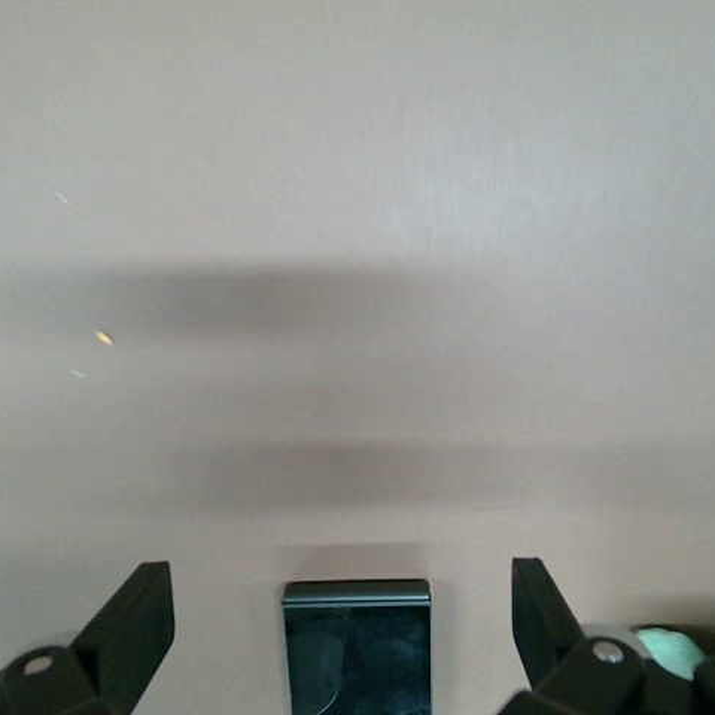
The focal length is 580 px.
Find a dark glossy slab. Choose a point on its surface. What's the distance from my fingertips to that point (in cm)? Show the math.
Where the fingertips would meet: at (342, 569), depth ≈ 16.4 cm
Dark glossy slab: at (358, 645), depth ≈ 27.6 cm
Forward = object depth − fingertip depth = 27.6 − 16.4 = 11.2 cm
Right of the fingertips ≈ 0.0 cm
Down from the fingertips ≈ 7.8 cm
Total distance = √(forward² + right² + down²) = √(11.2² + 0.0² + 7.8²) = 13.6 cm
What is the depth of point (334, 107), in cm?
23.7
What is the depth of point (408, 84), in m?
0.234
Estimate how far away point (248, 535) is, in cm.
27.7
